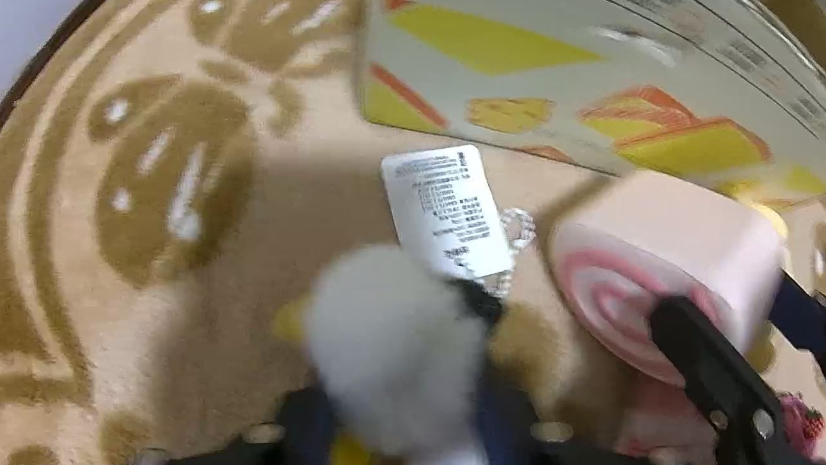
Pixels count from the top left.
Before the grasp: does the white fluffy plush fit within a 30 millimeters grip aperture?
nope
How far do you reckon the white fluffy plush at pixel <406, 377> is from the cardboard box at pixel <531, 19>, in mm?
95
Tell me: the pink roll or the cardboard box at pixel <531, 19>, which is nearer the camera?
cardboard box
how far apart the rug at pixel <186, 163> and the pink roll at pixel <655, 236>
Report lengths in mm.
174
